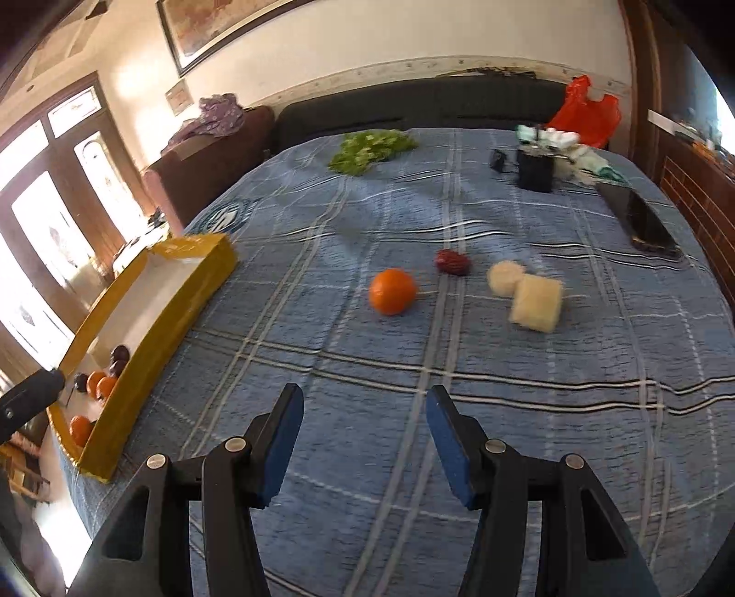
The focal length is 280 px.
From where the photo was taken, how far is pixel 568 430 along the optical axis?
4.84 inches

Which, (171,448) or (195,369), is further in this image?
(195,369)

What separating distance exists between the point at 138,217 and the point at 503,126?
3.50 metres

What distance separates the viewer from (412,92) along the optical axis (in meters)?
1.06

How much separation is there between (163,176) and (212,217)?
0.97 metres

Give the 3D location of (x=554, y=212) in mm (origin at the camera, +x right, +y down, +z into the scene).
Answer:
(211, -115, 243)

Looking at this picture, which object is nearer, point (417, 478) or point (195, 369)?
point (417, 478)

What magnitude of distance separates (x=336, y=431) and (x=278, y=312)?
0.414 ft

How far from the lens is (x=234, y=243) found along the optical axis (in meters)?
0.37

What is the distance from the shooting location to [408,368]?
0.18 metres

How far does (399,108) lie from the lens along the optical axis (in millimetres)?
1132

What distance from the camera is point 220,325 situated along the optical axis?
0.25 m

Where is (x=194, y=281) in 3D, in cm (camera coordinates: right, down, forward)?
(-17.8, -3.7, 25.8)

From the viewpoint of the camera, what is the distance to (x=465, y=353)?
0.18 meters

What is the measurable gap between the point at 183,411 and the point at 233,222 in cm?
33.0

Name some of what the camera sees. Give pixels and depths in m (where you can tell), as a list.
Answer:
- dark phone (643, 221)
- red bag (586, 113)
- dark red fruit (453, 263): 0.220 m
- black cup (535, 170): 0.267 m

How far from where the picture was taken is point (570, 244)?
0.21 m

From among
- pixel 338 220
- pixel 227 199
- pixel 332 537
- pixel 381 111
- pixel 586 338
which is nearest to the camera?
pixel 332 537
